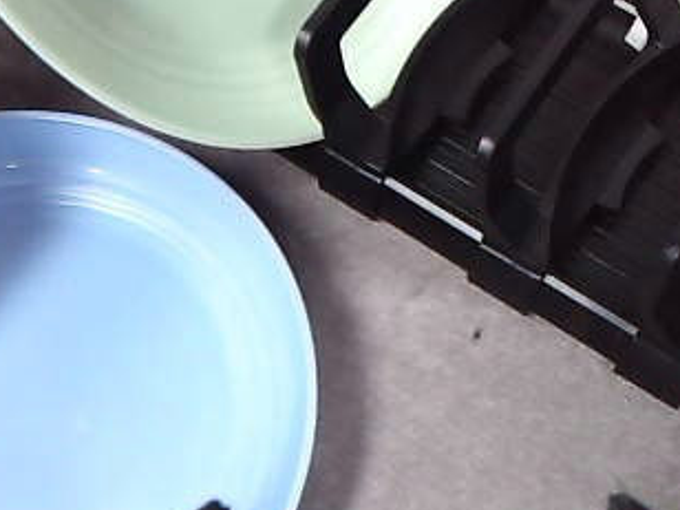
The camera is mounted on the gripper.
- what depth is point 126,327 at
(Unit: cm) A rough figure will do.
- About 33 centimeters
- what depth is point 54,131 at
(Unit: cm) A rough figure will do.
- About 33 centimeters
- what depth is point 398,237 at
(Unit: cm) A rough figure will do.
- About 34 centimeters
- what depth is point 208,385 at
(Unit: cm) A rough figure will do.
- About 32 centimeters
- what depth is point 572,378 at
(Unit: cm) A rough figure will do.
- About 32 centimeters
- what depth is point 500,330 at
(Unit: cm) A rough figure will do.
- About 32 centimeters
